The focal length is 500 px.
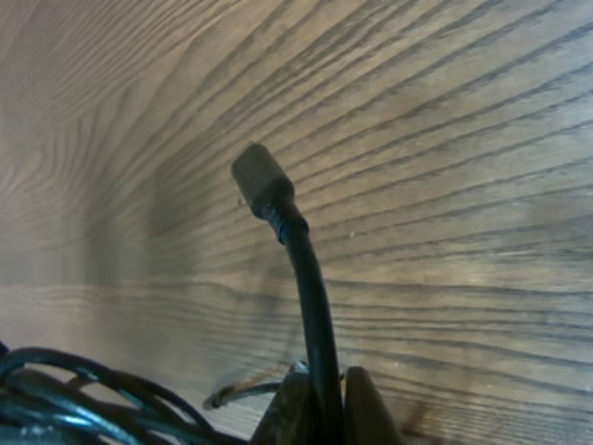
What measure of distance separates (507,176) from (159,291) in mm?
258

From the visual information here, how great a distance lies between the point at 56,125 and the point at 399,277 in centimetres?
32.9

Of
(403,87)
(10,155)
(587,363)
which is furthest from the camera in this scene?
(10,155)

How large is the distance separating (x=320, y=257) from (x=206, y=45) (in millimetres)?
116

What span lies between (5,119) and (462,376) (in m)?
0.491

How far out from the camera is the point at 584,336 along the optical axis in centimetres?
14.3

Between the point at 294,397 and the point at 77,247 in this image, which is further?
the point at 77,247

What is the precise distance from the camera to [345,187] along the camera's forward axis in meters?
0.200

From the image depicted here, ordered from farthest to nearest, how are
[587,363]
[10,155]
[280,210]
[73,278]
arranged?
[10,155] > [73,278] > [587,363] > [280,210]

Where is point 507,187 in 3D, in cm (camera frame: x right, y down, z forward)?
(6.5, -1.1, 15.0)

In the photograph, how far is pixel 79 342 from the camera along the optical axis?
1.658ft

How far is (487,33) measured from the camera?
0.466 ft

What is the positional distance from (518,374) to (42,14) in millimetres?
389

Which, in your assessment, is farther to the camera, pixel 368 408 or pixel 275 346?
pixel 275 346

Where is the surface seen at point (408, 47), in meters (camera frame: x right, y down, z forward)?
(0.037, -0.058, 0.163)

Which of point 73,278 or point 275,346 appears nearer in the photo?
point 275,346

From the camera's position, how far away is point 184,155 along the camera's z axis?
0.921 feet

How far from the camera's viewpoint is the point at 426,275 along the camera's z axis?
0.594 ft

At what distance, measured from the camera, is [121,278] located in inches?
15.33

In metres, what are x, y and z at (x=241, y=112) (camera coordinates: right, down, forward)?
(-0.025, -0.051, 0.235)

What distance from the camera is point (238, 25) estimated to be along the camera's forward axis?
0.728ft

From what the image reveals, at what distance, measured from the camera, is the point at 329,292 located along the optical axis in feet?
0.729
